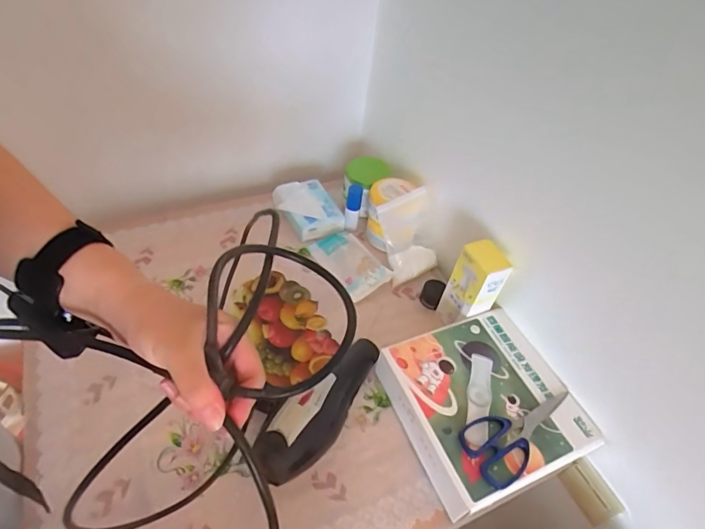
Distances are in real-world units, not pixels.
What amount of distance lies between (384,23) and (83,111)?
731mm

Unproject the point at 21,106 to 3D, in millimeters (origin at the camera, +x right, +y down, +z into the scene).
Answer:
(-671, -321, 901)

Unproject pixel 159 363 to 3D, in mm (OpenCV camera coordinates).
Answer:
(-135, 69, 311)

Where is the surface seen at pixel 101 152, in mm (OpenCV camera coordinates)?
(-534, -238, 946)

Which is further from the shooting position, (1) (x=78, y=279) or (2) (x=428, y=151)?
(2) (x=428, y=151)

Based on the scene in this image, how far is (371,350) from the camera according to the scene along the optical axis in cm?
66.8

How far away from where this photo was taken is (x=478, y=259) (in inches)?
25.00

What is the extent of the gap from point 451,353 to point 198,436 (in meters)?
0.368

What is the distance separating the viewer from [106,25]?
0.813 meters

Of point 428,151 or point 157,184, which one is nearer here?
point 428,151

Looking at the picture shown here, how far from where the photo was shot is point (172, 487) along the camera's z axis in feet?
1.812

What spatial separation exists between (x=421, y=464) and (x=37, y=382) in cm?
54.5

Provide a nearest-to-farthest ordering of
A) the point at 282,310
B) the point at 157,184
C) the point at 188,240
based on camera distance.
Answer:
the point at 282,310
the point at 188,240
the point at 157,184

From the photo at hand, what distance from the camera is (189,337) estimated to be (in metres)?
0.313

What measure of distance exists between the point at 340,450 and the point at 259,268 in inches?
13.01

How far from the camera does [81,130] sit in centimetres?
93.3

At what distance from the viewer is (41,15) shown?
0.819 meters

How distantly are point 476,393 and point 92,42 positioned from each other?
0.917 meters

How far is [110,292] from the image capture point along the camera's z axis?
12.84 inches

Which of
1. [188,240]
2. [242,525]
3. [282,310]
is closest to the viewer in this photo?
[242,525]

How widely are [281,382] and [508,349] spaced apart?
340 mm

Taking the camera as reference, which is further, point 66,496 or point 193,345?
point 66,496

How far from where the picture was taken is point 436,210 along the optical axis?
79.6 centimetres
